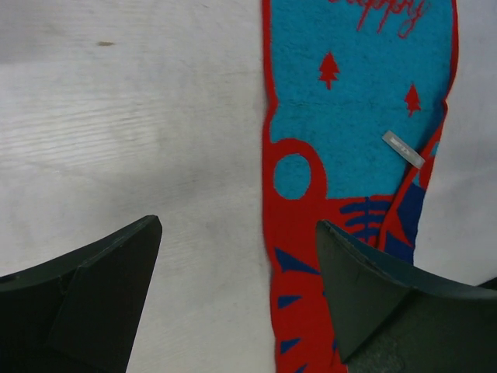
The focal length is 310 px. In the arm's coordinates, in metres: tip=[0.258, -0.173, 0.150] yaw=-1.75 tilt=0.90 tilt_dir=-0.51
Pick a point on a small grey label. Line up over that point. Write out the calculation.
Small grey label: pixel (409, 155)
Spot straight below the gripper: (186, 200)
Gap right in the image ≈ 0.254 m
Gap up in the image ≈ 0.048 m
Image right, in the arm's axes = (cos(yaw), sin(yaw)) = (cos(-1.75), sin(-1.75)) = (-0.178, -0.984)
Image up, in the arm's axes = (-sin(yaw), cos(yaw)) = (0.984, -0.178)
Move = gap right × image right + gap up × image up = 0.254 × (-0.178, -0.984) + 0.048 × (0.984, -0.178) = (0.002, -0.258) m
Goal = tip + move = (0.258, -0.173) + (0.002, -0.258) = (0.260, -0.431) m
Length of the move = √(0.002² + (-0.258)²) = 0.258 m
Already lined up (within 0.02 m)? 0.258 ≥ 0.02, so no
